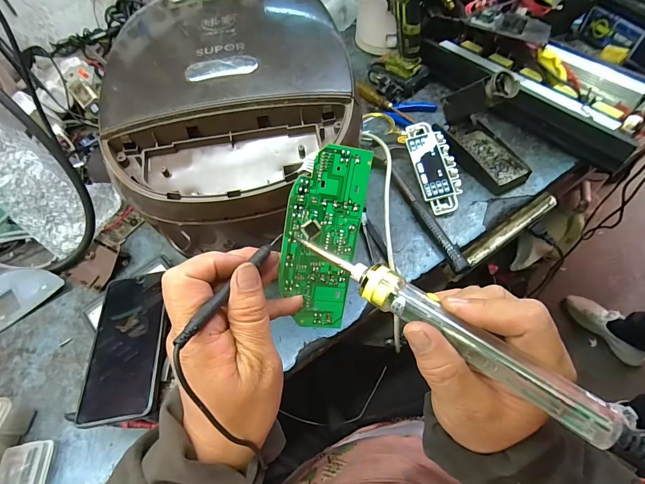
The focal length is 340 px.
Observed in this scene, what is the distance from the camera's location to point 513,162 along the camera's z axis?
1.814 ft

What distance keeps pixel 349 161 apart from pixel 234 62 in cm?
14.6

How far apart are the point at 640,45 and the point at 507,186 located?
18.34 inches

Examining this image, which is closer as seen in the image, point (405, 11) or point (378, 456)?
point (378, 456)

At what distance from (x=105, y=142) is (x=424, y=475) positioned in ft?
1.396

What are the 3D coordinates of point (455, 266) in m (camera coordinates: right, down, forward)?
(0.177, 0.032, 0.459)

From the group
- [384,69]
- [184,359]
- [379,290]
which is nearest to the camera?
[184,359]

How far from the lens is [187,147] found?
1.015ft

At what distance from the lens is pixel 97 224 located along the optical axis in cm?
49.5

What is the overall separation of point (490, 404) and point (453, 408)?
22 millimetres

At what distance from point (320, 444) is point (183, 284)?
40.4 centimetres

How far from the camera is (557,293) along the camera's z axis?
1.375 metres

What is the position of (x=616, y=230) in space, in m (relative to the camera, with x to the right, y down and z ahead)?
(1.217, -0.046, 1.424)

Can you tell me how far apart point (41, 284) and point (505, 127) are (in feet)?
2.570

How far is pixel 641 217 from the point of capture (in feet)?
4.613

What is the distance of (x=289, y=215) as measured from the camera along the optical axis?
0.915ft

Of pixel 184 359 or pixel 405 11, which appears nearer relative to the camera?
pixel 184 359

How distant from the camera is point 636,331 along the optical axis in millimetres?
1071

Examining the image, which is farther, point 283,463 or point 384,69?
point 384,69

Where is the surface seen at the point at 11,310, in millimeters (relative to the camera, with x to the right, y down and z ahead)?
(-422, 93, 467)

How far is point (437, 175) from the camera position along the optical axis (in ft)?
1.738

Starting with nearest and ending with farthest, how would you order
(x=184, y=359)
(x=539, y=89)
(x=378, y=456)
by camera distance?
(x=184, y=359)
(x=378, y=456)
(x=539, y=89)

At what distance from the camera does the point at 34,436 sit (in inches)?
15.05
